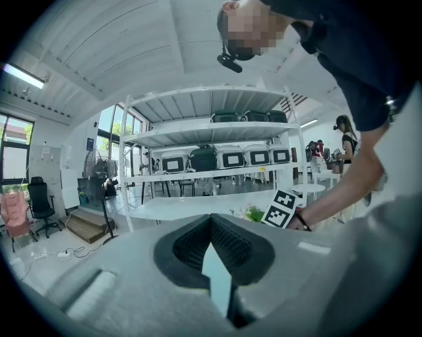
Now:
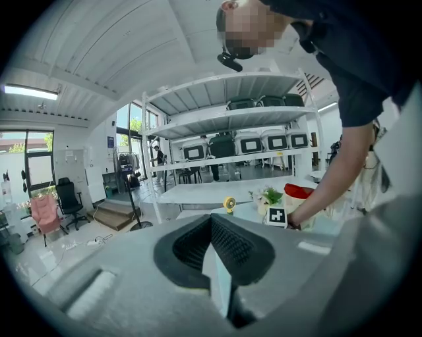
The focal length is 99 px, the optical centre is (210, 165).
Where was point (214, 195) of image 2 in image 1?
[194, 210]
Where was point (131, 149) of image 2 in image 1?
[111, 154]
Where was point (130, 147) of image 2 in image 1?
[109, 152]
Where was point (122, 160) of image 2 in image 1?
[99, 166]
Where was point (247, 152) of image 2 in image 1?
[229, 166]
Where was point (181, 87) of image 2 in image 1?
[166, 94]
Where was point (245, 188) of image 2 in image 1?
[226, 204]
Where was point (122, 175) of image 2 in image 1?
[97, 182]
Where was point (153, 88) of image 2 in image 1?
[141, 93]
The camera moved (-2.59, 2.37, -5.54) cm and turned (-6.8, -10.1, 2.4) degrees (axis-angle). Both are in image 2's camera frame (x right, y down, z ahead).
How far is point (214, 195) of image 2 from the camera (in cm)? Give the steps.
Match in image 1: (194, 210)
Lens distortion: small
Without the rotation = (194, 210) rotated by (6.8, 10.1, -2.4) degrees = (213, 196)
Parallax in x = 213 - 214 = -1 px, too small to triangulate
Estimated depth ≈ 105.3 cm
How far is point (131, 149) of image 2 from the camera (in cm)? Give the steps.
Match in image 1: (111, 154)
Lens distortion: too large to triangulate
Estimated depth ≈ 422.5 cm
